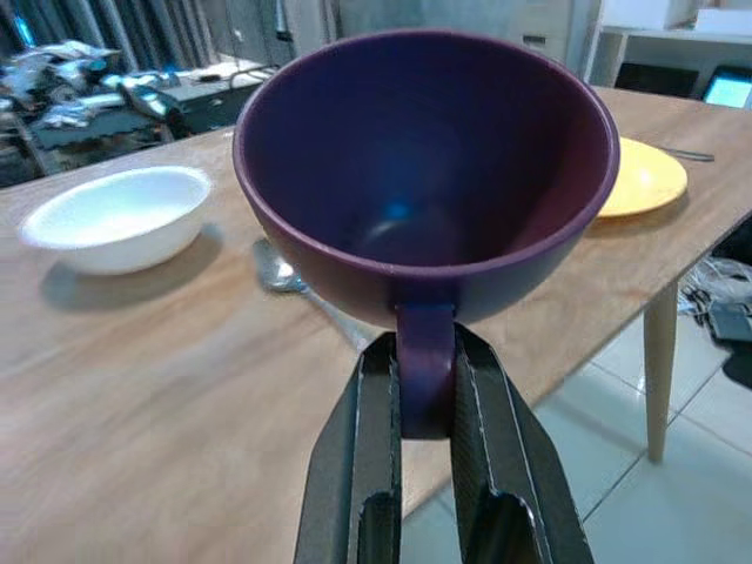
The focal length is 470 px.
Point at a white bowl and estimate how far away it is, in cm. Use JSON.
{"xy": [123, 222], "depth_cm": 42.8}
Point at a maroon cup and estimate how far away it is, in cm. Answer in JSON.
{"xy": [424, 169], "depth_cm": 16.5}
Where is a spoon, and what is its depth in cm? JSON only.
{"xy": [277, 276], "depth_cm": 34.8}
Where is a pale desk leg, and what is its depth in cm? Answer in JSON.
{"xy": [656, 404], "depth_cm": 86.3}
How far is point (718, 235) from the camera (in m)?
0.36
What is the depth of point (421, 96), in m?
0.15
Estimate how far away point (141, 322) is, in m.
0.32
